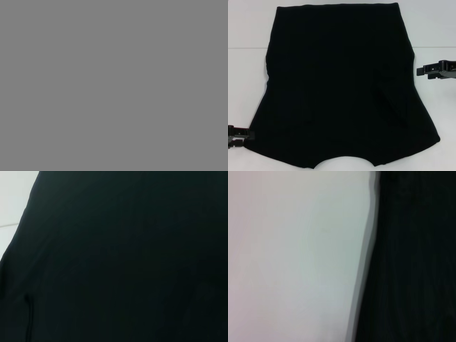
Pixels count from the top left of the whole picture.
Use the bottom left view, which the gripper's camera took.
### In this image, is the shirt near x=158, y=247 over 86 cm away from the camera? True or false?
False

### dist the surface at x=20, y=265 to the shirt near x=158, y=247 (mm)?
272 mm

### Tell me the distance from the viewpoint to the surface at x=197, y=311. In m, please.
0.337 m

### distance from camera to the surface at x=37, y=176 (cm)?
70.6 cm

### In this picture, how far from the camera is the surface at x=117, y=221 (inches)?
18.9 in

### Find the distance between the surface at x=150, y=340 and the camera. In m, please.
0.356 m

